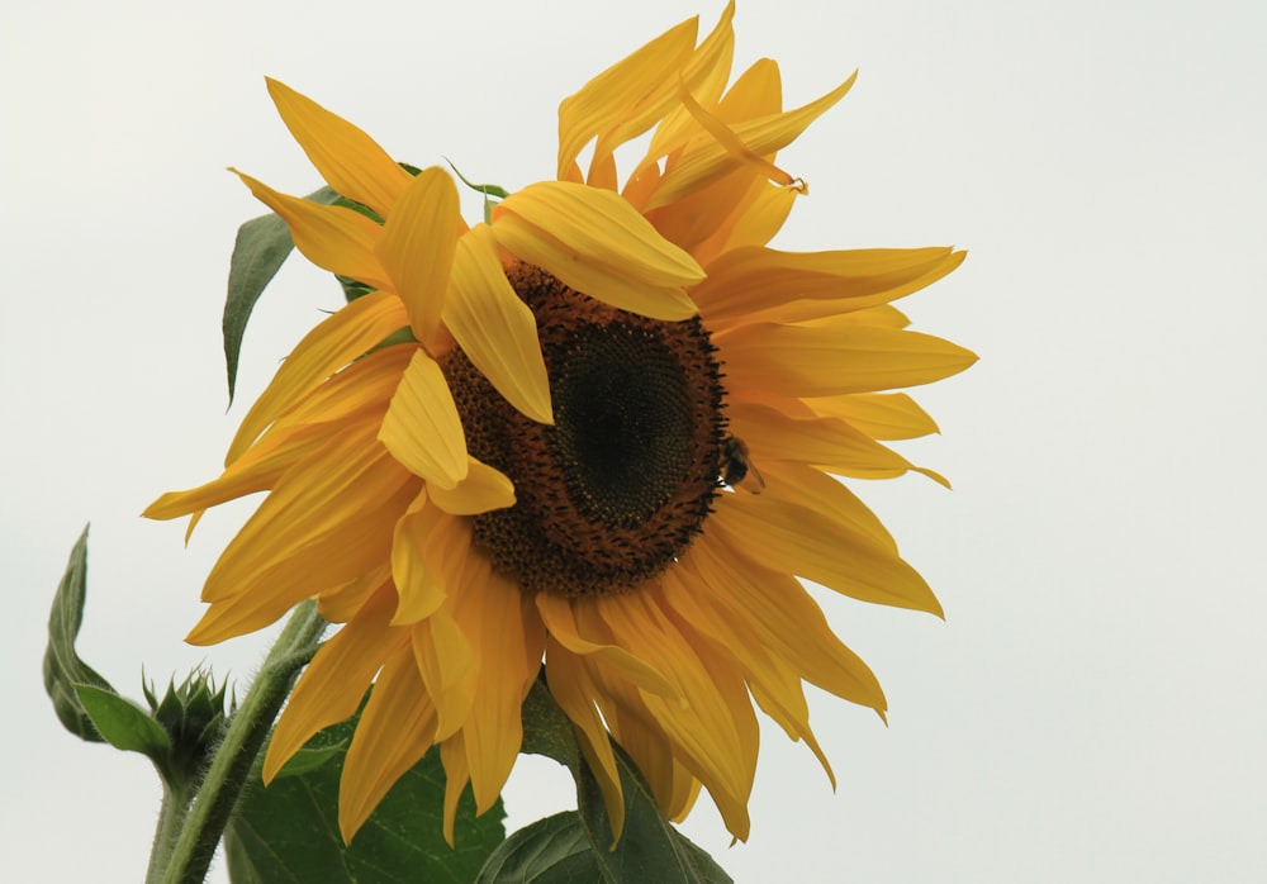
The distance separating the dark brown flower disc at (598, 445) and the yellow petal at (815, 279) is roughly 98 millimetres.
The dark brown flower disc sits 910 millimetres from the camera.
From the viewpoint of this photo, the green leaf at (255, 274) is 857 millimetres away.
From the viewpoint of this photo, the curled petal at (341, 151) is 843 millimetres away.
